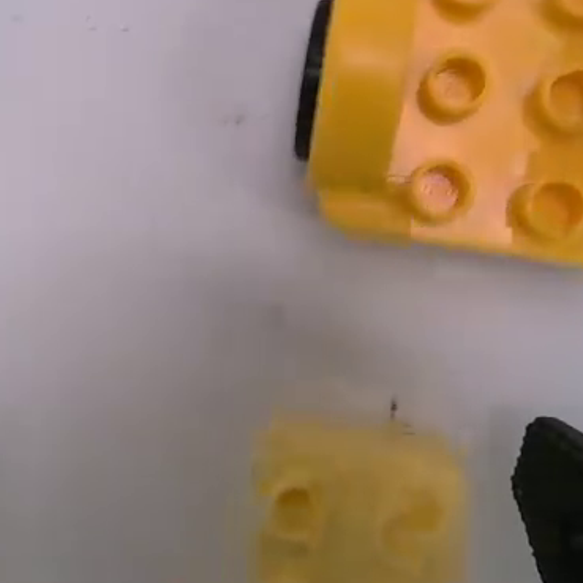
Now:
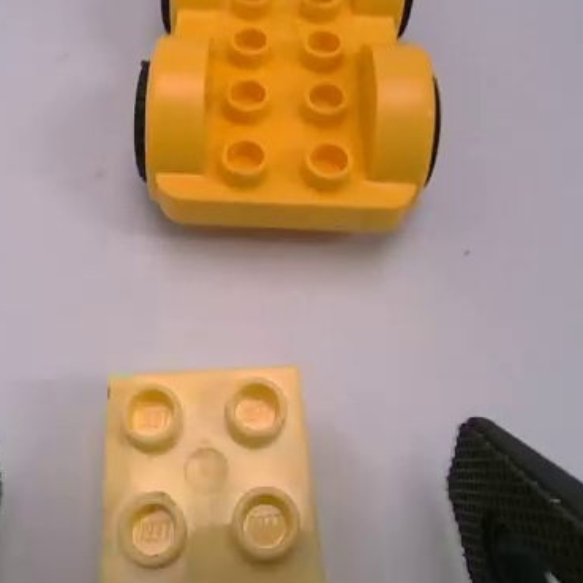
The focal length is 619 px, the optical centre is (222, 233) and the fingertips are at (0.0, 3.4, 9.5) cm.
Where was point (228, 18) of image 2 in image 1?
out of view
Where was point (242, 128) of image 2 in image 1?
[443, 133]
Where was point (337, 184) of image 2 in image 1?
[561, 238]
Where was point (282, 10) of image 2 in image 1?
out of view
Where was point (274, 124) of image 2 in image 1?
[488, 128]
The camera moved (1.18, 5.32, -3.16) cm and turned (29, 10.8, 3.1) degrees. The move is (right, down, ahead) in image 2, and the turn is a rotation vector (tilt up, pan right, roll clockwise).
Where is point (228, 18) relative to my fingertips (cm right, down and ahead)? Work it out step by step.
In image 1: out of view, so can't triangulate
Depth by eye ≈ 14.1 cm
Right of the camera = (x − centre x) × depth / focal length = (228 − 222) × 14.1 / 619 = 0.1 cm
Down from the camera = (y − centre y) × depth / focal length = (18 − 233) × 14.1 / 619 = -4.9 cm
Offset = (right, down, depth) − fingertips = (0.1, -4.9, 14.1) − (0.0, 3.4, 9.5) = (0.1, -8.3, 4.6) cm
Between the fingers? no
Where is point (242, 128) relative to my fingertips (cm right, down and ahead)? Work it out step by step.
In image 1: (443, 133)
Lens distortion: small
Without the rotation = (443, 133) rotated by (-29, -10.8, -3.1) degrees = (326, 445)
Shift in y = 445 − 128 = 317 px
Pixels from centre = 445 − 233 = 212 px
Depth = (focal length × move down − pixels from centre × move ahead) / shift = (619 × 5.32 − 212 × (-3.16)) / 317 = (3293.08 − (-669.92)) / 317 = 3963 / 317 = 12.5 cm
Right of the camera = (x − centre x) × depth / focal length = (242 − 222) × 12.5 / 619 = 0.4 cm
Down from the camera = (y − centre y) × depth / focal length = (128 − 233) × 12.5 / 619 = -2.1 cm
Offset = (right, down, depth) − fingertips = (0.4, -2.1, 12.5) − (0.0, 3.4, 9.5) = (0.4, -5.5, 3.0) cm
Between the fingers? no
